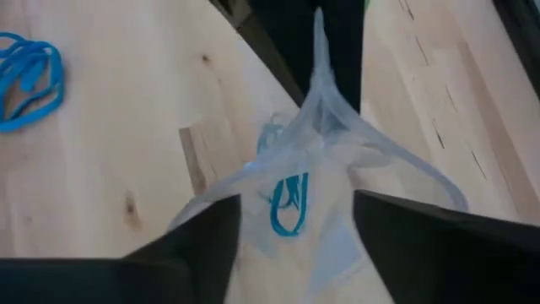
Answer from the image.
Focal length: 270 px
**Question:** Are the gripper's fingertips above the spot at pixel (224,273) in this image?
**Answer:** yes

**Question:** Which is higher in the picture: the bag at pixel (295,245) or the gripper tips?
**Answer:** the gripper tips

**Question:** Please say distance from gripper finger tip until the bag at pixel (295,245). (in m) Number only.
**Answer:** 0.130

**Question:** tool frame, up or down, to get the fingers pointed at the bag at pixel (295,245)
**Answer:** down

